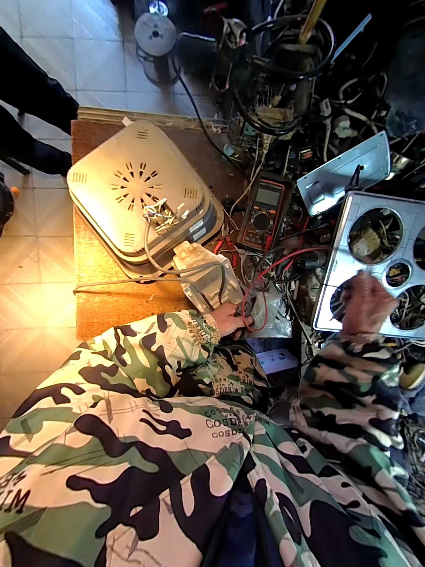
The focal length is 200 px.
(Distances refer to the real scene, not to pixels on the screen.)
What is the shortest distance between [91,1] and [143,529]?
220.3cm

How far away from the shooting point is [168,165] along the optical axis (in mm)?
423

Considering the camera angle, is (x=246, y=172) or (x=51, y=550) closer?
(x=51, y=550)

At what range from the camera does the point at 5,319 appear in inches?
45.44

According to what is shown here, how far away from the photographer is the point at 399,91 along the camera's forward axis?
48.4 cm

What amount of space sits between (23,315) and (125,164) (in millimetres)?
1305

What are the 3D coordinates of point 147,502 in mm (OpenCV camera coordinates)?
(-54, 181, 166)

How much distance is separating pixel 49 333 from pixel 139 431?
4.868 feet

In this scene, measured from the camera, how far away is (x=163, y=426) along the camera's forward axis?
239 mm

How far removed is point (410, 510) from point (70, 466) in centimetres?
38.7

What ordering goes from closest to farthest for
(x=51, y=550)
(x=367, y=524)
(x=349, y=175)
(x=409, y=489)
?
(x=51, y=550)
(x=367, y=524)
(x=349, y=175)
(x=409, y=489)

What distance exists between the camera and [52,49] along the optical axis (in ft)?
3.692

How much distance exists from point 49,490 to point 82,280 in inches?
18.25

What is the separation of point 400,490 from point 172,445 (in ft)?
0.985

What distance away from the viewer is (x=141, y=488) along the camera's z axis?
176 mm

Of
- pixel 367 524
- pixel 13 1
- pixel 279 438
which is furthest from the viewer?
pixel 13 1

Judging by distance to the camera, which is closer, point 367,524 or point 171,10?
point 367,524

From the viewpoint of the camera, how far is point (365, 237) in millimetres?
515

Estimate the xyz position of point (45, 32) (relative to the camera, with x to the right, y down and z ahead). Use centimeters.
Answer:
(-94.3, -141.5, 112.7)

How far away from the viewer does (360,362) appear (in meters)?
0.328

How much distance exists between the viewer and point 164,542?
5.57 inches

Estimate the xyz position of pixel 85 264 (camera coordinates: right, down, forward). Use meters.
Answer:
(-0.342, -0.050, 0.536)

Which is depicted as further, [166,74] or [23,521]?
[166,74]
